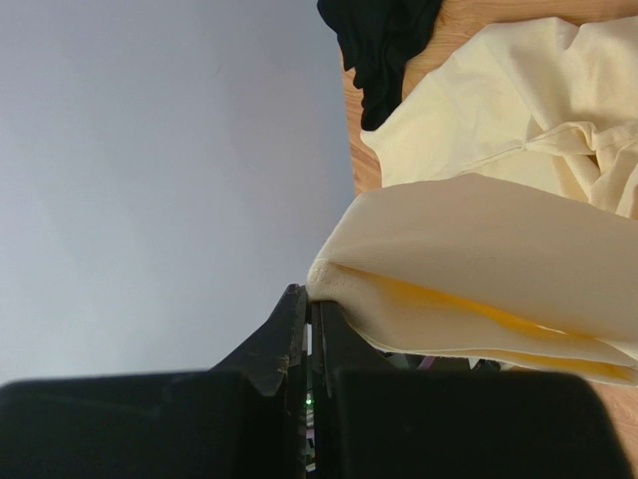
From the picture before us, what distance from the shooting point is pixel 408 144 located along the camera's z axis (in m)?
0.57

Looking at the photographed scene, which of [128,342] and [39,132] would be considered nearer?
[39,132]

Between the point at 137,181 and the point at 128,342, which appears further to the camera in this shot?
the point at 128,342

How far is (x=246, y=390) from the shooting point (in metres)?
0.04

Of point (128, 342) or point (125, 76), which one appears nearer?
point (125, 76)

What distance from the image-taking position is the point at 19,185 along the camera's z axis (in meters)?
0.69

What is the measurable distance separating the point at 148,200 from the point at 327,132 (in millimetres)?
357

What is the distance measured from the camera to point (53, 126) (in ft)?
2.21

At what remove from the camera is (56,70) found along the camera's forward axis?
0.65 meters

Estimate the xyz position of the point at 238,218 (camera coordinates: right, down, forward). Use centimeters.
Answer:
(-15.9, -4.1, 84.4)

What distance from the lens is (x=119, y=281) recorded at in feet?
2.68

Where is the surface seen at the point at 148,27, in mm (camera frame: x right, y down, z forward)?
(-268, -332, 663)

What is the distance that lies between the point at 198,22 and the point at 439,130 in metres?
0.45

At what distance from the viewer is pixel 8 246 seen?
2.378 ft

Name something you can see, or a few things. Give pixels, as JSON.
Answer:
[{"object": "cloth", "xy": [513, 260]}]

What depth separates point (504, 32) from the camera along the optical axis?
35.5 cm

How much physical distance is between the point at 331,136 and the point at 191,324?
19.28 inches

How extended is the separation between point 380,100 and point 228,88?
310 mm
